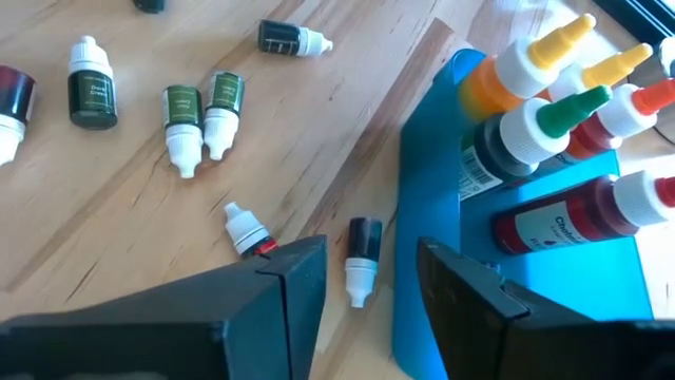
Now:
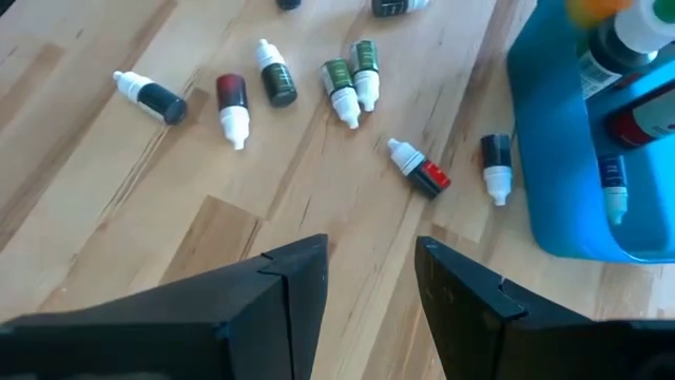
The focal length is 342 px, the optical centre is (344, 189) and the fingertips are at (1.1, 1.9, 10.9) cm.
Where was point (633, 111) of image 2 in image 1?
[515, 217]
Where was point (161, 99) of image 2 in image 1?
out of view
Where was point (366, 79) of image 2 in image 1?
[218, 120]
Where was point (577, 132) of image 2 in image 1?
[448, 234]
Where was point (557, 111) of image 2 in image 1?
[433, 206]
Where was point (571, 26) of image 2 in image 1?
[460, 116]
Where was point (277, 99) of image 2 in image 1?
[80, 119]
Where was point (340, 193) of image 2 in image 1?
[142, 263]
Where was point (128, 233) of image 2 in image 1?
out of view
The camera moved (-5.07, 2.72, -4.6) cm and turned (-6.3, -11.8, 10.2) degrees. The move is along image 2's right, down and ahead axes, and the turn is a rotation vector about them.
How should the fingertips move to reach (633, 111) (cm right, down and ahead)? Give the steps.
Same point in image 1: (515, 217)
Lens distortion: small
Without the rotation = (515, 217) rotated by (6.3, 11.8, -10.2) degrees = (614, 139)
Parallax in y = 139 - 111 = 28 px
Pixels from centre = 139 - 189 = -50 px
Depth = (focal length · move down - pixels from centre · move ahead) / parallax = (342 · 2.72 - (-50) · (-4.6)) / 28 = (930.24 - 230) / 28 = 700.24 / 28 = 25.0 cm
Right of the camera ≈ 21.4 cm
Down from the camera ≈ -5.8 cm
Offset = (right, down, depth) - fingertips = (21.4, -5.8, 25.0) - (1.1, 1.9, 10.9) = (20.3, -7.7, 14.1) cm
Would closing now pinch that exact spot? no
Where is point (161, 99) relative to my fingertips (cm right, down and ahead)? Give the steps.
Same point in image 1: out of view, so can't triangulate
Depth ≈ 20.9 cm
Right of the camera ≈ -11.3 cm
Down from the camera ≈ -5.6 cm
Offset = (right, down, depth) - fingertips = (-11.3, -5.6, 20.9) - (1.1, 1.9, 10.9) = (-12.4, -7.5, 10.0) cm
Would closing now pinch that exact spot? no
